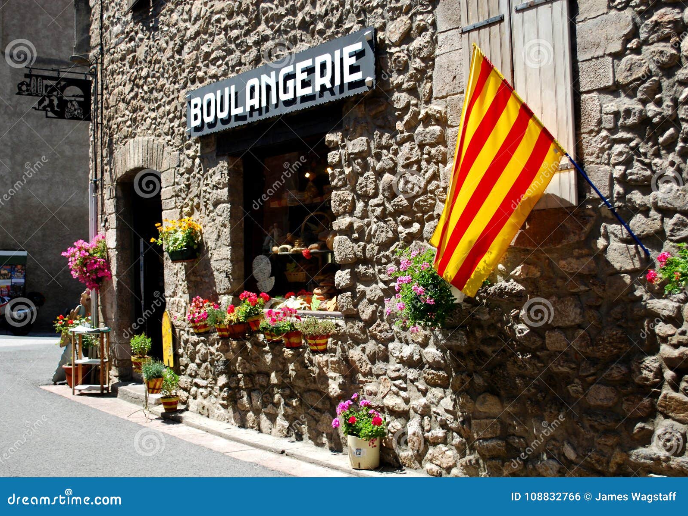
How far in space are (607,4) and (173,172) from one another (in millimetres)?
5525

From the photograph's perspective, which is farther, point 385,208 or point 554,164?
point 385,208

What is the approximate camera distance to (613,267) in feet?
13.1

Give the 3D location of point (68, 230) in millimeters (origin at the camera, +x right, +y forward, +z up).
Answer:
(-8298, 19391, 817)

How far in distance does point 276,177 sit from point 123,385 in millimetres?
4111

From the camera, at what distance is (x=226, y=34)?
7.13 meters

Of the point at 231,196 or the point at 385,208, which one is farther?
the point at 231,196

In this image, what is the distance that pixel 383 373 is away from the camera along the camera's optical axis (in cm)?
540

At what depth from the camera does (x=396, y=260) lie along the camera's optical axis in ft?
17.4

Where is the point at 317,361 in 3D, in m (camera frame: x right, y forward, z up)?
(-0.25, 5.96, -0.96)

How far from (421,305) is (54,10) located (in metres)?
18.9

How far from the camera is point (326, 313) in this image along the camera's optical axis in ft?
20.0

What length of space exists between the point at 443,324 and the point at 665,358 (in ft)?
4.86

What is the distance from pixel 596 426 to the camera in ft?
13.3

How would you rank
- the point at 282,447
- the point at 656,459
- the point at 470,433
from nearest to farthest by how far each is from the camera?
the point at 656,459 < the point at 470,433 < the point at 282,447

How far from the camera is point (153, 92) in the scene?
840cm

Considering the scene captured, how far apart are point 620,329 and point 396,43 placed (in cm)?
287

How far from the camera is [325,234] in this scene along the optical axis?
263 inches

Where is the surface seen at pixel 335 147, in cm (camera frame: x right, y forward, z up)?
(-8, 586, 101)

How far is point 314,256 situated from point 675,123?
383 centimetres

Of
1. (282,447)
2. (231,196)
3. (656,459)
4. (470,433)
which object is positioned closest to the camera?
(656,459)

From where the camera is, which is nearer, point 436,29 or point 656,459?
point 656,459

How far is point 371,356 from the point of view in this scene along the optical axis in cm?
548
